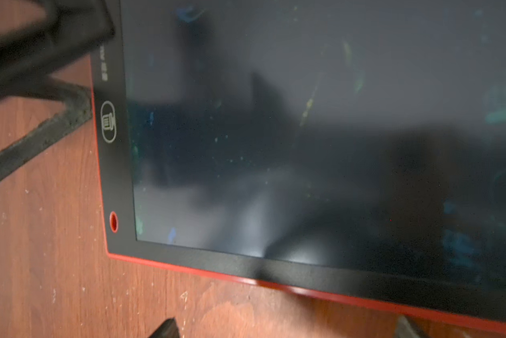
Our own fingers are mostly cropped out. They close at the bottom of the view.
What translation, sideways and vertical only, points the jaws at the tablet? No need to be exact. Don't use digits.
Right two centimetres, then up six centimetres.
